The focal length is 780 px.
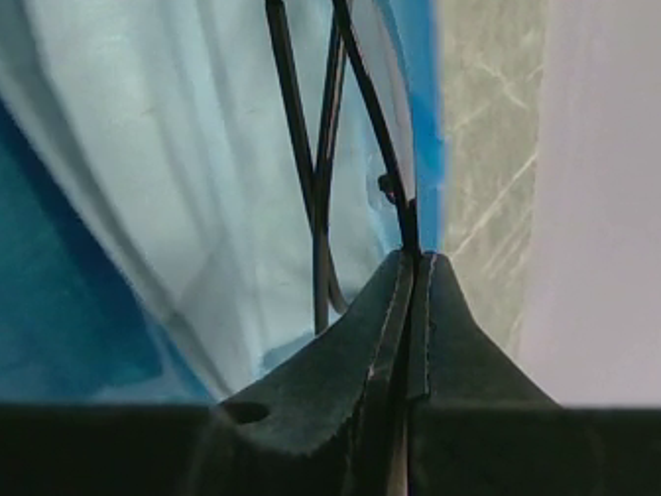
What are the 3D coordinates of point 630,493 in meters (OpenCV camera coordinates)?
(0.012, 0.010, 0.031)

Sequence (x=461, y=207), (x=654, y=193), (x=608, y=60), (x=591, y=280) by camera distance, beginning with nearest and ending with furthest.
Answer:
(x=461, y=207)
(x=608, y=60)
(x=654, y=193)
(x=591, y=280)

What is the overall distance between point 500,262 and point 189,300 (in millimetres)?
334

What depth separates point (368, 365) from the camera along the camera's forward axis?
0.09m

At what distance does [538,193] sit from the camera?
511 millimetres

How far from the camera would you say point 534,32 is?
38.6 centimetres

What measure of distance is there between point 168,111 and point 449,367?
0.09 meters

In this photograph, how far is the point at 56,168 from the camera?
0.13 m

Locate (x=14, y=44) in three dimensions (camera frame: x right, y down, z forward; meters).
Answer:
(-0.047, -0.031, 0.120)

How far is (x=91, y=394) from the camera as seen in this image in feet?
0.56

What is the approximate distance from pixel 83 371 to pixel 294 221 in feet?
0.19

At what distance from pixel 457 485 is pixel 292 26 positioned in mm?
149

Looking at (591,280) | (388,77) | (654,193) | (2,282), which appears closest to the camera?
(2,282)

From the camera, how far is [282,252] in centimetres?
19.2

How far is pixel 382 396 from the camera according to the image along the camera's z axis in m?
0.08

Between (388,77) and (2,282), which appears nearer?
(2,282)

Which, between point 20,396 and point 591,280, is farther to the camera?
point 591,280

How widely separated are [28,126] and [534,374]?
24.28 inches

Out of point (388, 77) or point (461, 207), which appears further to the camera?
point (461, 207)

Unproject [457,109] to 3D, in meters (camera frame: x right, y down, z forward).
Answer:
(0.053, -0.058, 0.318)

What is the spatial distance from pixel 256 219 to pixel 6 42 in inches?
2.90

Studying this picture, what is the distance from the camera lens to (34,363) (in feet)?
0.51

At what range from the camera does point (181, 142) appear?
0.15 metres
